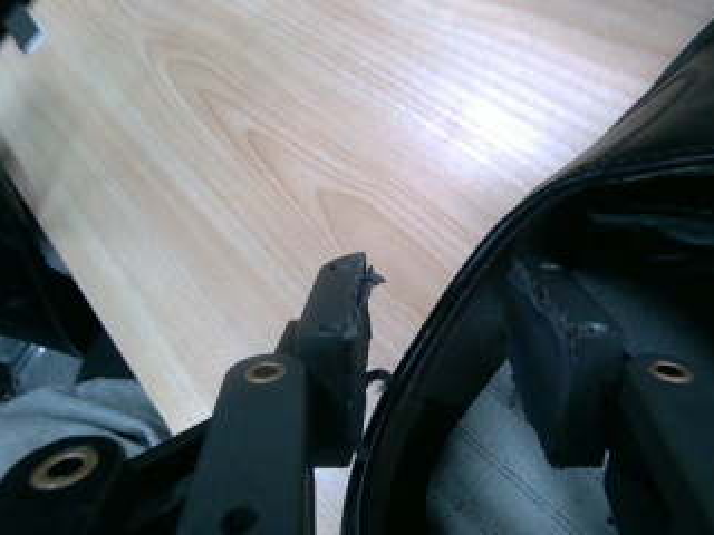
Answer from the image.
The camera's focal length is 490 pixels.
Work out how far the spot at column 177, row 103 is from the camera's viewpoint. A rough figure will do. 0.28 m
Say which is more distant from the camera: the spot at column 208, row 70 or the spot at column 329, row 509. the spot at column 208, row 70
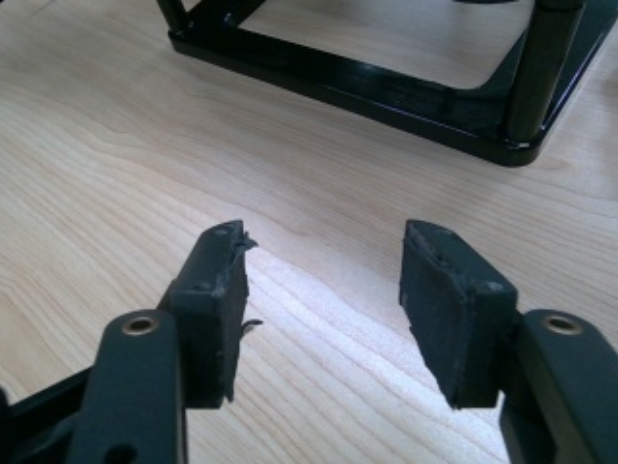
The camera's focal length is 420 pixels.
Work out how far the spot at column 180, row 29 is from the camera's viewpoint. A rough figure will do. 0.30 m
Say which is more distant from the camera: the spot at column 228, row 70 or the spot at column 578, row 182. the spot at column 228, row 70
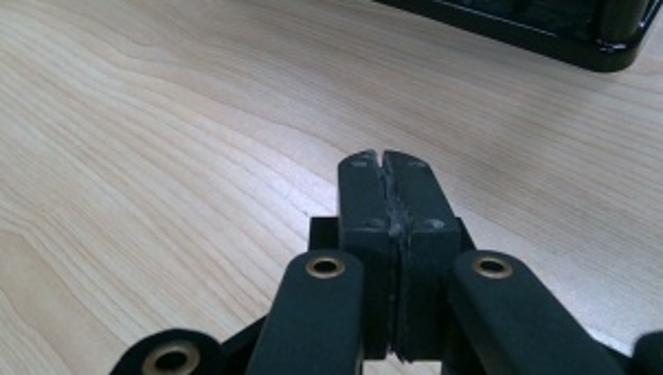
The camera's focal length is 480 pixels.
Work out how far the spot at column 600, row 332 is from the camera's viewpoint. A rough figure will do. 0.15 m
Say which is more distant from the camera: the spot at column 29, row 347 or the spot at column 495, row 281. the spot at column 29, row 347
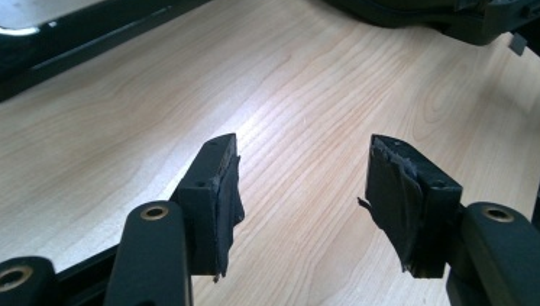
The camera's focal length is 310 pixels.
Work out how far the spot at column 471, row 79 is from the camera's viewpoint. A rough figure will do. 0.35 m
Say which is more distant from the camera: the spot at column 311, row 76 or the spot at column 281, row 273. the spot at column 311, row 76
